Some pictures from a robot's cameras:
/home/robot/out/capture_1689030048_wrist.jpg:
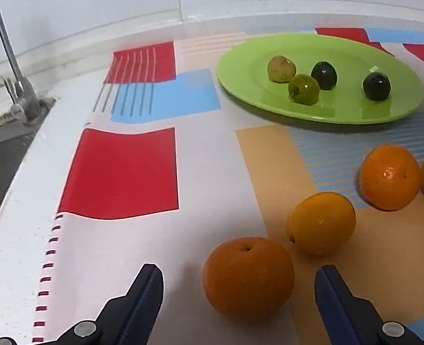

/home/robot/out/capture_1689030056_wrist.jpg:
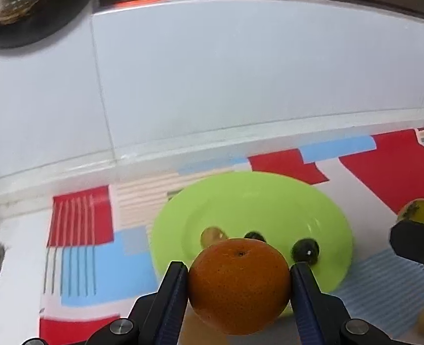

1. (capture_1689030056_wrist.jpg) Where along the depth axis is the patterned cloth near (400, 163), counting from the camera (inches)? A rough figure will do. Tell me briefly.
Depth: 18 inches.
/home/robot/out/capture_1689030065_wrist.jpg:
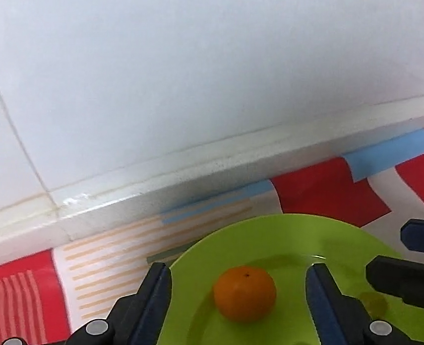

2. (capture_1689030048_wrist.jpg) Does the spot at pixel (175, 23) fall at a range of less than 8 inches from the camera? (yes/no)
No
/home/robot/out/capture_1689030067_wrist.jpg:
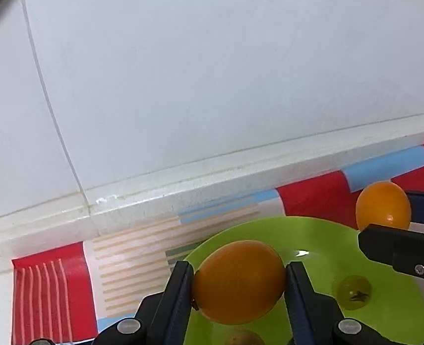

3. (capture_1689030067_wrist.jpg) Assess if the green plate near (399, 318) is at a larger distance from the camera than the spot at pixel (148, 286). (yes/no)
No
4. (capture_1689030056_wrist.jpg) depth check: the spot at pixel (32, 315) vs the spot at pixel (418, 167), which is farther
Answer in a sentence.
The spot at pixel (418, 167) sits farther back.
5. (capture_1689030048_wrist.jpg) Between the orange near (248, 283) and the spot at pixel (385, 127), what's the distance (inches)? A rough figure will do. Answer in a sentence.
It comes to 8 inches.
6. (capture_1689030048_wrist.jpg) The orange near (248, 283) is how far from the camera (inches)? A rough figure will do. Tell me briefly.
Looks like 5 inches.
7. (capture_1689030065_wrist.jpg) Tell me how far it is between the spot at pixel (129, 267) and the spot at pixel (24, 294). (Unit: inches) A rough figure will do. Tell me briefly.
Around 4 inches, point to point.
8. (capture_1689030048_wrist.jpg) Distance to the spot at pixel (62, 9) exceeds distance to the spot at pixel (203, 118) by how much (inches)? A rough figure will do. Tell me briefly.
Roughly 3 inches.
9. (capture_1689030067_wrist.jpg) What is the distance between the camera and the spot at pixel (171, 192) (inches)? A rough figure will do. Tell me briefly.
About 11 inches.
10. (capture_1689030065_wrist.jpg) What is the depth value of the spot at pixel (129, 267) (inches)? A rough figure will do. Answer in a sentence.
It's roughly 9 inches from the lens.
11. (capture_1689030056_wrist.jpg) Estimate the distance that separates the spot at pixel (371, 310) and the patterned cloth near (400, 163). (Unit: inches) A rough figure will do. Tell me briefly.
Around 12 inches, point to point.
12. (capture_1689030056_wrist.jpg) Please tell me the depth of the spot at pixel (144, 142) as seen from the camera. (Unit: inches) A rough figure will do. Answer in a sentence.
The spot at pixel (144, 142) sits about 16 inches away.
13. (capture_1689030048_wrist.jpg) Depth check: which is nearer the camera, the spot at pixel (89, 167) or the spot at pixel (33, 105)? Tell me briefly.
The spot at pixel (89, 167), it seems.
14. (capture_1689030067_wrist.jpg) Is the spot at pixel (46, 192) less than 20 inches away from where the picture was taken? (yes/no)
Yes
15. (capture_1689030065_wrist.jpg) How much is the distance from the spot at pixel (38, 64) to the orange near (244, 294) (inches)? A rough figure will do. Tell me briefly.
~8 inches
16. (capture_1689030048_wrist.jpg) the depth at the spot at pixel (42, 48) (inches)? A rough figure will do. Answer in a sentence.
The camera is 15 inches from the spot at pixel (42, 48).
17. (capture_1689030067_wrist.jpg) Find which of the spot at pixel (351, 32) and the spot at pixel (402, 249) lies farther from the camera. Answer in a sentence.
It would be the spot at pixel (351, 32).
